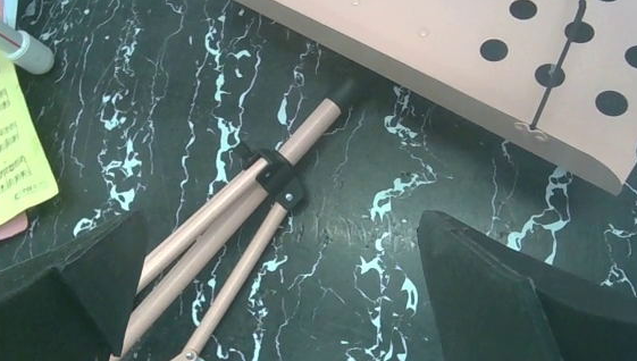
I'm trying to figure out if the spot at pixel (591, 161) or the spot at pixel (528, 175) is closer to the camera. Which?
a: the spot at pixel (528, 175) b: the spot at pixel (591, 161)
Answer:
b
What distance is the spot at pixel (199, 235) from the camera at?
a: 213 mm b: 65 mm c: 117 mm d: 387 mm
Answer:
d
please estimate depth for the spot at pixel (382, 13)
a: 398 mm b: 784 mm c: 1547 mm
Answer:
a
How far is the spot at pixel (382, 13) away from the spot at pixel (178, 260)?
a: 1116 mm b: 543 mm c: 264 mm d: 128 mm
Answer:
c
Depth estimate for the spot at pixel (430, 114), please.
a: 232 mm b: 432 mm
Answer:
b
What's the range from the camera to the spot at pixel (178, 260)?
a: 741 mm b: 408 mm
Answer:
b
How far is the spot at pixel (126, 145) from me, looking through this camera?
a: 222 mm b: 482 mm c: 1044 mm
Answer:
b
